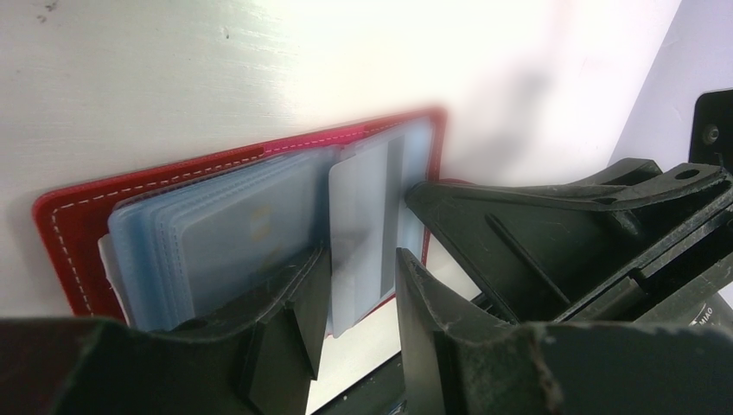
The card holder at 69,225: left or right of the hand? left
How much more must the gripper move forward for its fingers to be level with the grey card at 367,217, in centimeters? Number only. 1.9
